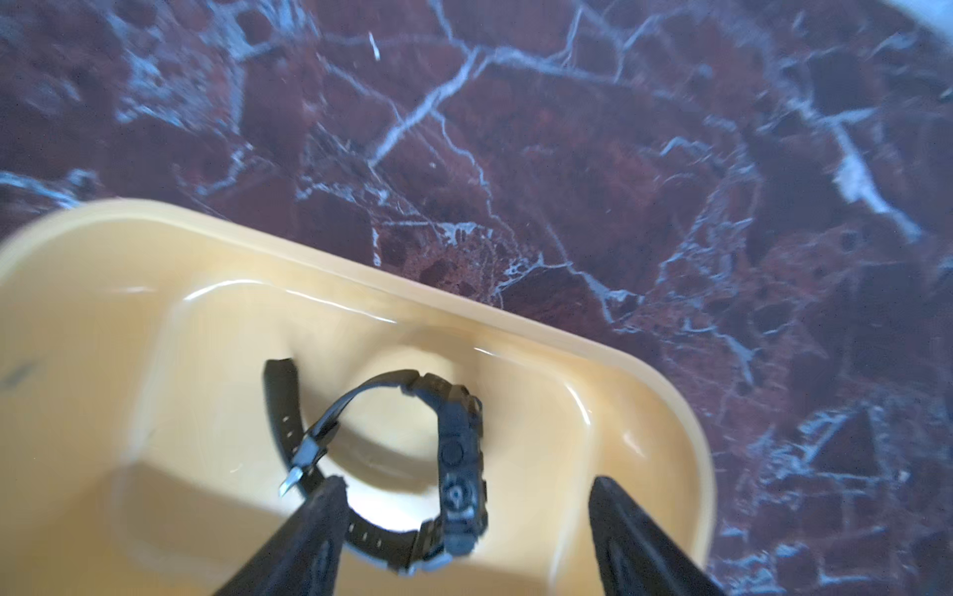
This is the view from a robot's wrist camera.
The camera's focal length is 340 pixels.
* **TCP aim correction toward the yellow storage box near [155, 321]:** Left: 14 centimetres, up: 1 centimetre
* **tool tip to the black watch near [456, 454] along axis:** 2 centimetres
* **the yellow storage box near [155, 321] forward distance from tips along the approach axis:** 7 centimetres
